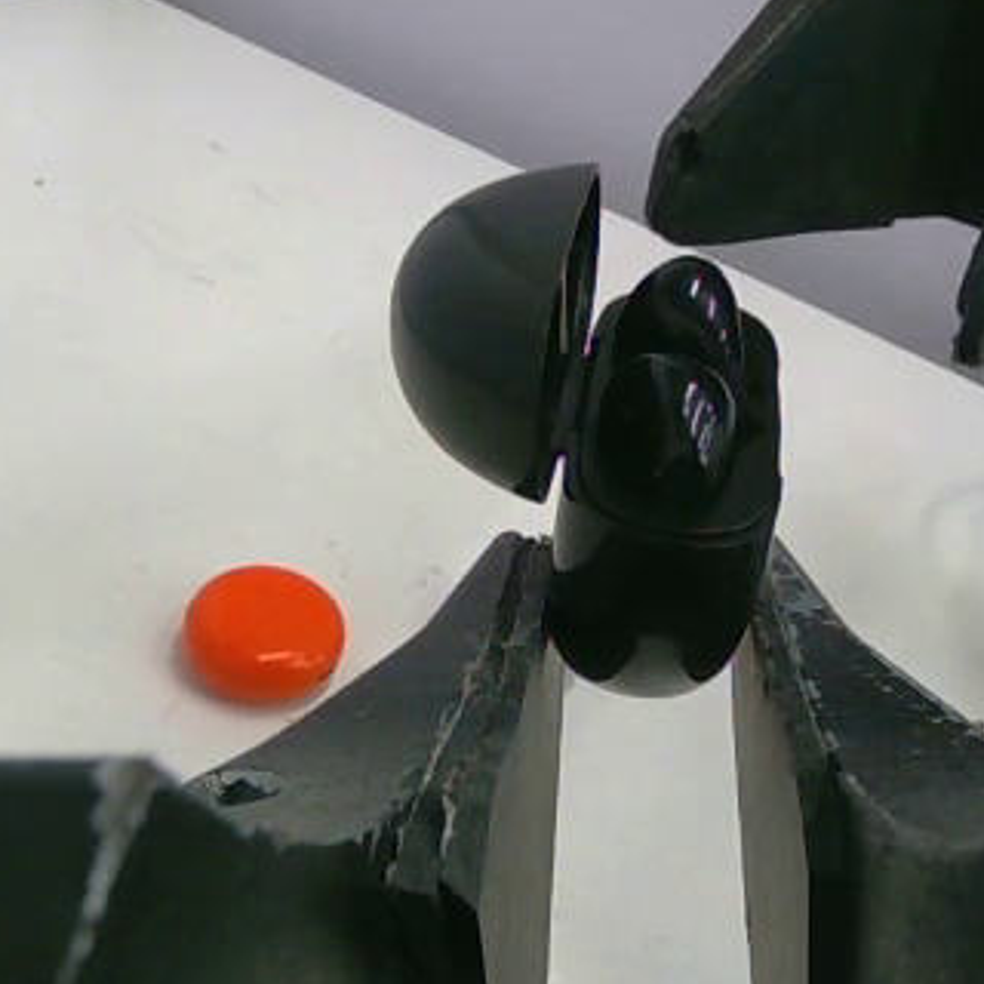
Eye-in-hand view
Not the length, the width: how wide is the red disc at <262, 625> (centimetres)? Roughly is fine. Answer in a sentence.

From the image, the width of the red disc at <262, 625> is estimated at 5 cm.

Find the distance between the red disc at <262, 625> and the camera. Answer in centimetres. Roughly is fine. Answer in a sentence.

The camera is separated from the red disc at <262, 625> by 37 cm.

